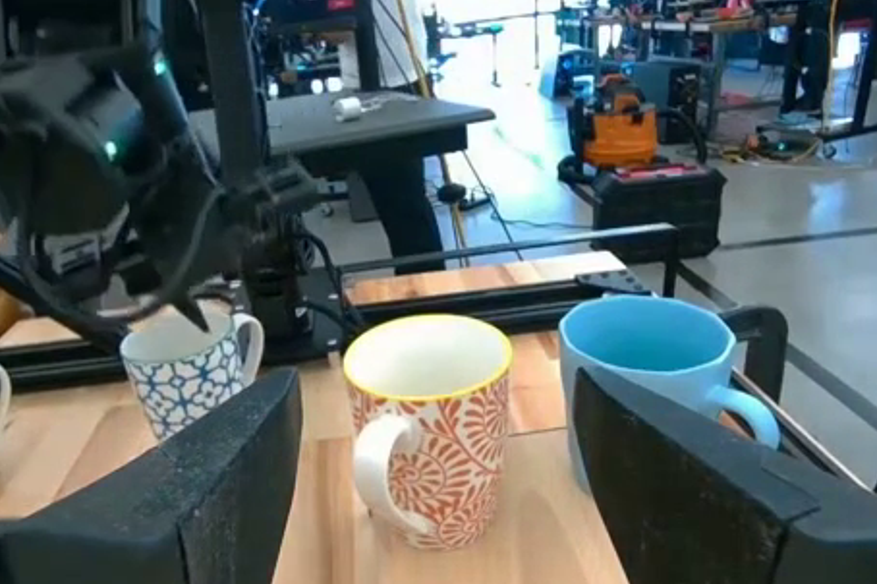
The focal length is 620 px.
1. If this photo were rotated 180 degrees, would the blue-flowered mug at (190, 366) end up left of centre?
no
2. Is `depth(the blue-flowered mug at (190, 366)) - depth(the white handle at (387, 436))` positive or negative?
positive
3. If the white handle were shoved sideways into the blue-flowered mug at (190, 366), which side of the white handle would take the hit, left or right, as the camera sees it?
left
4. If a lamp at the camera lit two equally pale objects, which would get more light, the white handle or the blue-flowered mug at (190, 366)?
the white handle
